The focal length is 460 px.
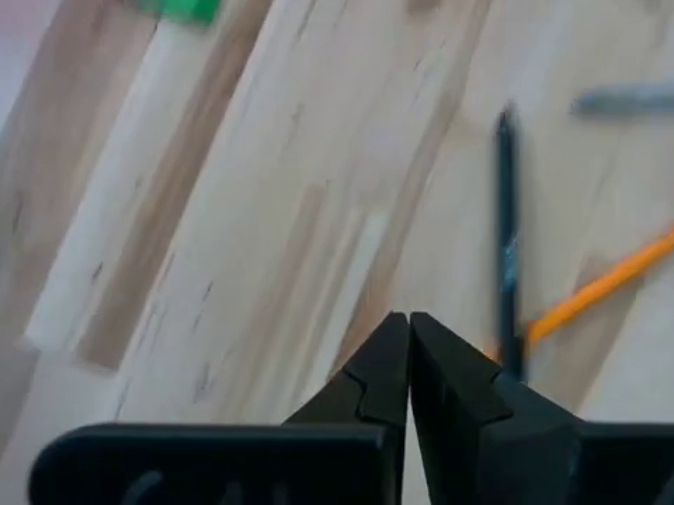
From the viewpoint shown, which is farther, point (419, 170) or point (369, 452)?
point (419, 170)

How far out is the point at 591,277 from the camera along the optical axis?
20.7 centimetres

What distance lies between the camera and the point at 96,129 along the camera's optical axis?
0.22m

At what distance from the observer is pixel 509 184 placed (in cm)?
20.9

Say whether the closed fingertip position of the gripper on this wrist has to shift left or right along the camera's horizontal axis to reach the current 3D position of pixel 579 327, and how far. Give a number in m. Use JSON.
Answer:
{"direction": "right", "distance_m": 0.096}

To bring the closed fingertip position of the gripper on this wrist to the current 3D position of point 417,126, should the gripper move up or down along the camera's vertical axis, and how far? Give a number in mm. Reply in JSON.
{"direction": "up", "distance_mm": 79}

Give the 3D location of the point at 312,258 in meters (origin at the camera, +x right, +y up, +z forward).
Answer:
(-0.011, -0.003, 0.211)

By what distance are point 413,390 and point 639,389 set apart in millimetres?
176

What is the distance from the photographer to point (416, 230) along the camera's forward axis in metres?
0.21

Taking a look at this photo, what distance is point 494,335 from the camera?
207 mm

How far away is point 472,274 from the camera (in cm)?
20.9

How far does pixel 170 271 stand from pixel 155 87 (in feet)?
0.28

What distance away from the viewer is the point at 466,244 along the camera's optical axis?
21.0 centimetres

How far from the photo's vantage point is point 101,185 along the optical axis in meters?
0.21

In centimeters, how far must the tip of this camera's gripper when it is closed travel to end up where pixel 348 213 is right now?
11.1

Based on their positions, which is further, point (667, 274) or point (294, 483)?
point (667, 274)

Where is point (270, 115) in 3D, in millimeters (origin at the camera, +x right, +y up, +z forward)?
(-30, 63, 214)

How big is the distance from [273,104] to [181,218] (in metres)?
0.07

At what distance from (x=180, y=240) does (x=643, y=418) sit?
0.768ft

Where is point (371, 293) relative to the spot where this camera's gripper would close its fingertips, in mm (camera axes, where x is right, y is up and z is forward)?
(-3, 1, 102)

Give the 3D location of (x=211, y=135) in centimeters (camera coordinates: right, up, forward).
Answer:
(-5.7, 5.4, 21.4)

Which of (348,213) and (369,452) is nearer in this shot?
(369,452)

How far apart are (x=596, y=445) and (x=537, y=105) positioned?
210 millimetres

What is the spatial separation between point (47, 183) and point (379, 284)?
15.7 cm

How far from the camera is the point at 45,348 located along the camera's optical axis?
0.21 m
